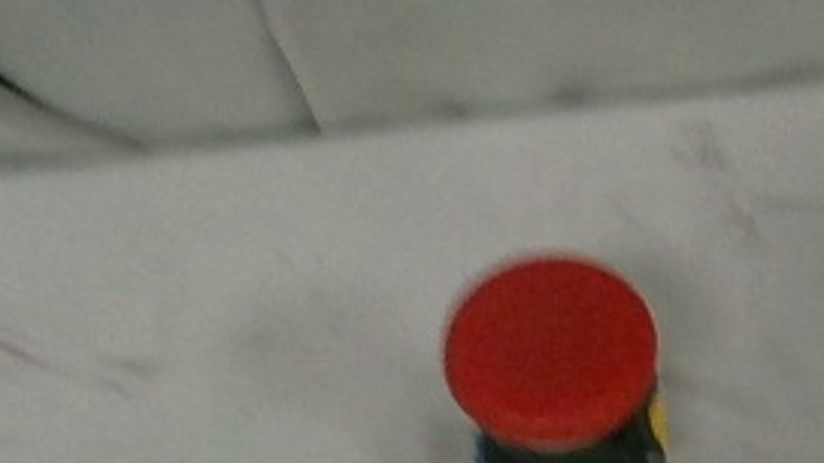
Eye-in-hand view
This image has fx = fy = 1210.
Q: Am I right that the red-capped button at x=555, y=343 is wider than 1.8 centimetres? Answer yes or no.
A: Yes.
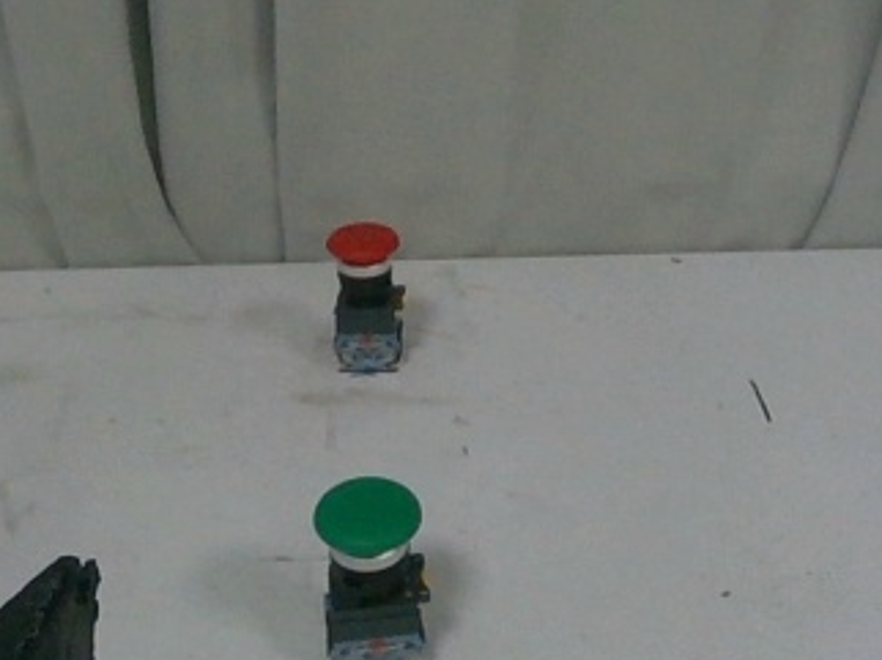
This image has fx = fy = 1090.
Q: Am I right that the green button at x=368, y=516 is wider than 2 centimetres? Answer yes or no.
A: Yes.
